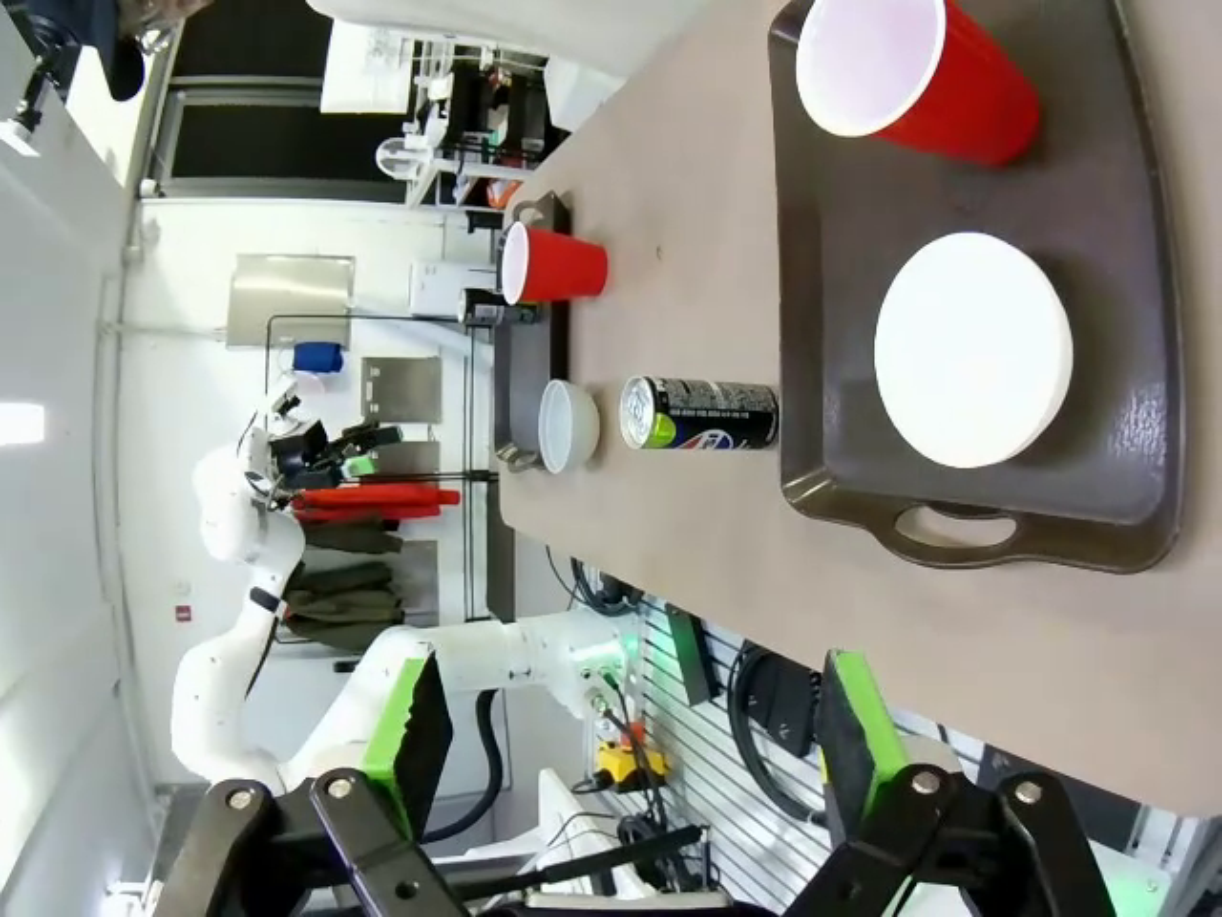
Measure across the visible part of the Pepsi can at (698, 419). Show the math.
Real size ≈ 5.1 cm
Endpoints: (698, 381), (698, 449)
Size in the image = 449 - 381 = 68 px
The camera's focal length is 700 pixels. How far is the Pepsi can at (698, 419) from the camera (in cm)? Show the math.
Distance from the camera = focal length * real size / size in the image = 700 * 5.1 / 68 = 52.5 cm
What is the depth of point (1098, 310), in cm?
27.1
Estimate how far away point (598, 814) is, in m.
1.106
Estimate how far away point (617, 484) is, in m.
0.820
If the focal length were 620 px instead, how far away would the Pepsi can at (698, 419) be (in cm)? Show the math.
Distance from the camera = focal length * real size / size in the image = 620 * 5.1 / 68 = 46.5 cm
